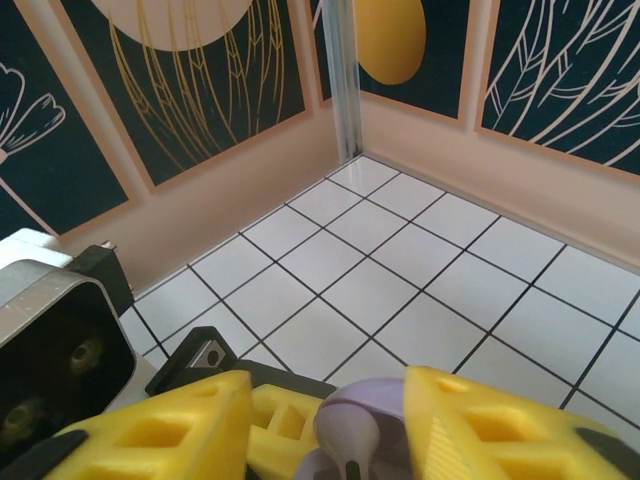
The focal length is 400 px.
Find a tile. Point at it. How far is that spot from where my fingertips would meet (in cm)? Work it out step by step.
Where the fingertips would meet: at (328, 389), depth ≈ 9.3 cm
Tile: at (521, 250), depth ≈ 55.9 cm
Forward = object depth − fingertip depth = 55.9 − 9.3 = 46.6 cm
Right of the fingertips ≈ 28.5 cm
Down from the fingertips ≈ -2.5 cm
Total distance = √(forward² + right² + down²) = √(46.6² + 28.5² + (-2.5)²) = 54.7 cm
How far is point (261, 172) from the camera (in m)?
0.73
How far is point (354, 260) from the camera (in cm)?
59.0
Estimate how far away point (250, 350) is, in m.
0.50
